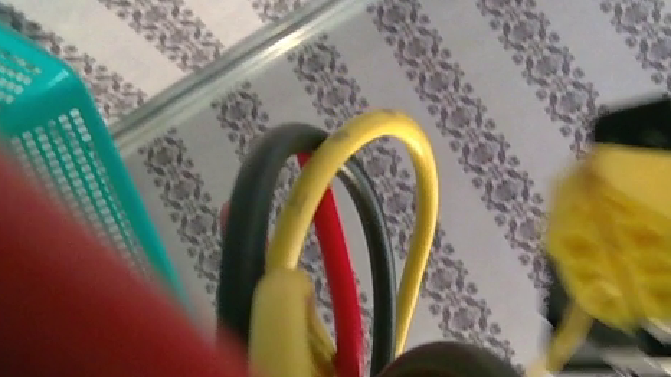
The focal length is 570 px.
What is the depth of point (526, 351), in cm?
72.8
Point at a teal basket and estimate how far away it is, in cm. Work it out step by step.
Pixel: (26, 94)
Edges: (19, 159), (83, 85)
Size in pixels = sqrt((83 - 19)^2 + (159 - 85)^2) = 98 px
Real size ≈ 10.4 cm
Distance from the camera = focal length * real size / size in pixels = 570 * 10.4 / 98 = 60.5 cm
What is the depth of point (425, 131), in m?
0.79
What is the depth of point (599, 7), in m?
0.76
